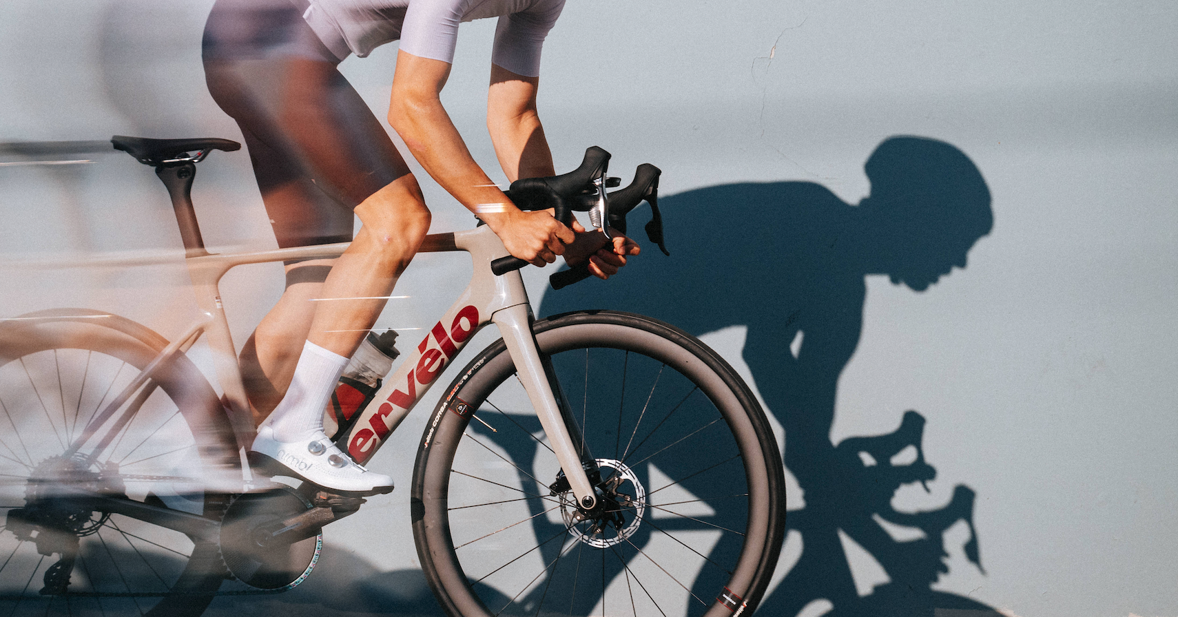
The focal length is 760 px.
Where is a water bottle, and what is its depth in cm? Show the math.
Pixel: (359, 381)
Edge pixels: (328, 436), (391, 330)
Size in pixels = √((391 − 328)² + (436 − 330)²) = 123 px
Actual size ≈ 23.1 cm
Depth = focal length × actual size ÷ size in pixels = 760 × 23.1 ÷ 123 = 142.7 cm
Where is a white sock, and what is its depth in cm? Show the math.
Pixel: (308, 393)
Edge pixels: (284, 441), (328, 351)
Size in pixels = √((328 − 284)² + (441 − 351)²) = 100 px
Actual size ≈ 17.6 cm
Depth = focal length × actual size ÷ size in pixels = 760 × 17.6 ÷ 100 = 133.8 cm
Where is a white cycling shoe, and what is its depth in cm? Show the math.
Pixel: (317, 463)
Edge pixels: (253, 442), (391, 487)
Size in pixels = √((391 − 253)² + (487 − 442)²) = 145 px
Actual size ≈ 25.5 cm
Depth = focal length × actual size ÷ size in pixels = 760 × 25.5 ÷ 145 = 133.7 cm
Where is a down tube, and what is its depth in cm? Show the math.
Pixel: (414, 377)
Edge pixels: (349, 454), (479, 301)
Size in pixels = √((479 − 349)² + (454 − 301)²) = 201 px
Actual size ≈ 36.8 cm
Depth = focal length × actual size ÷ size in pixels = 760 × 36.8 ÷ 201 = 139.1 cm
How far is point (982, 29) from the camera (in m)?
1.61
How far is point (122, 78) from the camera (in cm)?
154.1
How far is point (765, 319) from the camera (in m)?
1.70
